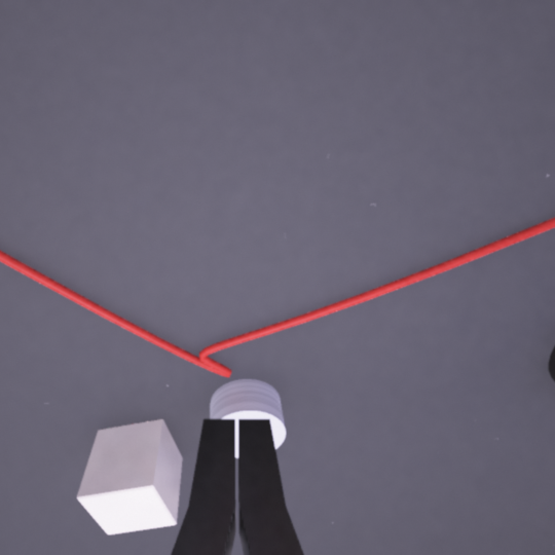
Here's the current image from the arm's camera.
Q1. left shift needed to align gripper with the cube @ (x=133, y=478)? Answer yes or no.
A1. Yes

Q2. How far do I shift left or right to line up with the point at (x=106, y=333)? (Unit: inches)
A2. Left 2.9 inches

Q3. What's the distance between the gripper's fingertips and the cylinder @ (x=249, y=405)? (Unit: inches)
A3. Approx. 4.1 inches

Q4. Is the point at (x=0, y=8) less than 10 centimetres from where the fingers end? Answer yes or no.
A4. No

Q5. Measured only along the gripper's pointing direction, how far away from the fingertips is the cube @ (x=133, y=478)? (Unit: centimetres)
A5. Approx. 4.6 centimetres

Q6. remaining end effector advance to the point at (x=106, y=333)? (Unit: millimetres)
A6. Approx. 88 millimetres

